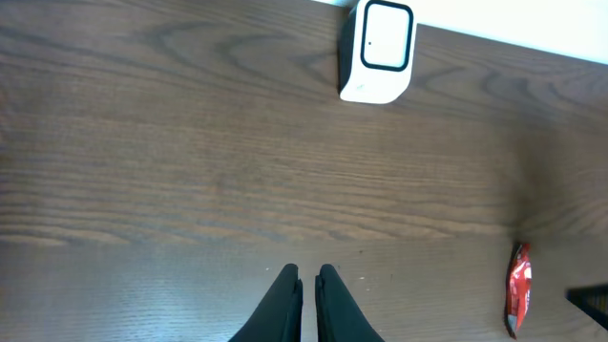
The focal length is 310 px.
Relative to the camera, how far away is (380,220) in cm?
44.7

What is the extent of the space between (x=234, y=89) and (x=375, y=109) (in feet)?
0.687

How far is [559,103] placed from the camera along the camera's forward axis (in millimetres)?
592

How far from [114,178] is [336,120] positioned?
0.958ft

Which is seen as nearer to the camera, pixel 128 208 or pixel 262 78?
pixel 128 208

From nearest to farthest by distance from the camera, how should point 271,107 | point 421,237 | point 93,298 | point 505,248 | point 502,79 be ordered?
point 93,298 → point 271,107 → point 421,237 → point 505,248 → point 502,79

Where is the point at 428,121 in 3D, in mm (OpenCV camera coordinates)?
(199, -79, 495)

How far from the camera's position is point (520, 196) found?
0.531 metres

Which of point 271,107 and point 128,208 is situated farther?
point 271,107

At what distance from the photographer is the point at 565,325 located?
1.710ft

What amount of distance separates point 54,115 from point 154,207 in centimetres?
15.0

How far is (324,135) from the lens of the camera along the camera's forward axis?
440 mm

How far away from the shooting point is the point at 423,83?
0.503 meters

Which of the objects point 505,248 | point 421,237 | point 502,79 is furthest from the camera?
point 502,79

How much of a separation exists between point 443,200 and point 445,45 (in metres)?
0.266

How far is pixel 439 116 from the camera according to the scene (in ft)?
1.649

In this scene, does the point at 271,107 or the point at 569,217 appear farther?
the point at 569,217

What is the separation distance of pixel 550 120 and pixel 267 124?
541 millimetres

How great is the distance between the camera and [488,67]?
1.805 ft

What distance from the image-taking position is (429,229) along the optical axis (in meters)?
0.468

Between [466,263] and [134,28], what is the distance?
1.883 ft

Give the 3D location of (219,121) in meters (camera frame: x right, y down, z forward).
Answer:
(-0.109, -0.063, 0.399)

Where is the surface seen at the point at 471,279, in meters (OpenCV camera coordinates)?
(0.262, 0.169, 0.479)
